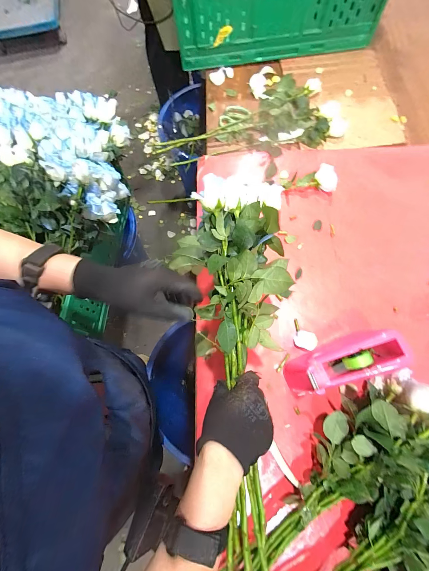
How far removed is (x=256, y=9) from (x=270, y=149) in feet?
1.339

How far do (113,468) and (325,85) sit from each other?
1037 millimetres

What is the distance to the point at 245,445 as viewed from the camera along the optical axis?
0.960 ft

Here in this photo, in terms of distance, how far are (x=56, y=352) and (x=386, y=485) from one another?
0.565 m

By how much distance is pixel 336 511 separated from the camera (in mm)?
452

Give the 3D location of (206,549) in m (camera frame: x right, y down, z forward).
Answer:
(-0.008, 0.245, 0.228)

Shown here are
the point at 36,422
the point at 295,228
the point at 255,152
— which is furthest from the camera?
the point at 255,152

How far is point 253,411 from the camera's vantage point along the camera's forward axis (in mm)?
306

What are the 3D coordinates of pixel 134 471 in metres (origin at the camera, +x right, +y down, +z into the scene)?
(-0.092, 0.215, 0.285)

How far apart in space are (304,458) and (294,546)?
143 mm

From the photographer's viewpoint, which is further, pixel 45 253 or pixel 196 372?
pixel 196 372

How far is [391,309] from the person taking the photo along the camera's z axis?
552 millimetres

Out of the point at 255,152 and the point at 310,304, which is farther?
the point at 255,152

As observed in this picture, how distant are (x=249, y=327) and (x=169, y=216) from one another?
1.309 metres

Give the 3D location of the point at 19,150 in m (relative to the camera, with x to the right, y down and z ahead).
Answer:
(-0.494, -0.342, 0.623)

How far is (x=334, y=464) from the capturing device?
0.426m

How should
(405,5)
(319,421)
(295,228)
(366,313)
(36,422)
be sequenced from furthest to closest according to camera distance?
(405,5), (295,228), (366,313), (319,421), (36,422)

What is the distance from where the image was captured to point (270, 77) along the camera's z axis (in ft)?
2.553

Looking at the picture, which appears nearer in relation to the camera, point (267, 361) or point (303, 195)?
point (267, 361)

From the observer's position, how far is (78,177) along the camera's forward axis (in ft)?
1.815

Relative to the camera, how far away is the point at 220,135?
0.710m

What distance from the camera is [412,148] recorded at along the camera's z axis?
667mm

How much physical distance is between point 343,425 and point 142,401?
355 mm
